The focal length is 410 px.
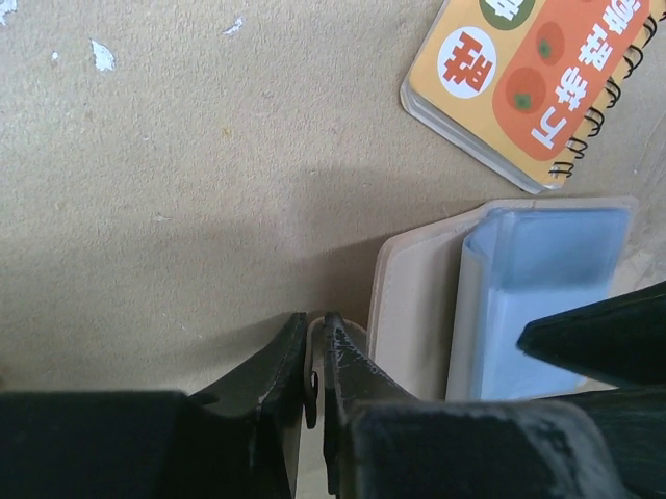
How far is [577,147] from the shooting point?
16.1 centimetres

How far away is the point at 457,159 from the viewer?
0.157 metres

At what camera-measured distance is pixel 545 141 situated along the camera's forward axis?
154 mm

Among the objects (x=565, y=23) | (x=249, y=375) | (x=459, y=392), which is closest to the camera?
(x=249, y=375)

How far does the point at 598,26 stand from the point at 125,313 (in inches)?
7.65

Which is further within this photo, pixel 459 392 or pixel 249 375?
pixel 459 392

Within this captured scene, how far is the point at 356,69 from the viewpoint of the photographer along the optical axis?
0.133m

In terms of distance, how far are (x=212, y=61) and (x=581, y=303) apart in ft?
0.592

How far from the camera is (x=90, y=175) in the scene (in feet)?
0.381

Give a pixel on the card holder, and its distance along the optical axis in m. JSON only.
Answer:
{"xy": [416, 301], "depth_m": 0.172}

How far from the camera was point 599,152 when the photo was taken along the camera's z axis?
0.595ft

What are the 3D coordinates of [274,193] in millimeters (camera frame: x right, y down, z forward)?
(-22, -20, 137)

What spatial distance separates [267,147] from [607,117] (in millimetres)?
150

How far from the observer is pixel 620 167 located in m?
0.189

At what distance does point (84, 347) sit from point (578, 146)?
0.644 feet

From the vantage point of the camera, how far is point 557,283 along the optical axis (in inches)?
6.98

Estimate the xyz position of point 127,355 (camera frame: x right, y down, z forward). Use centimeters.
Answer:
(-7.2, 3.5, 13.7)

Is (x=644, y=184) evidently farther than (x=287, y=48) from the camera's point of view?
Yes
